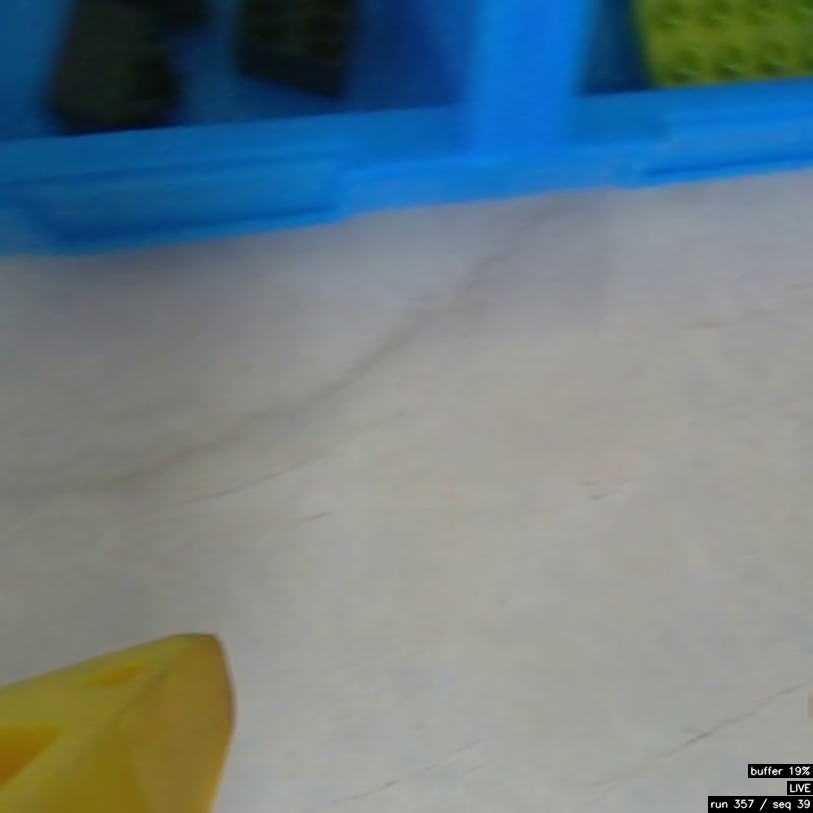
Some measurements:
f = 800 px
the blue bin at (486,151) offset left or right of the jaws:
0.7 cm to the left
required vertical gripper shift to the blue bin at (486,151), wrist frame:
3.7 cm up
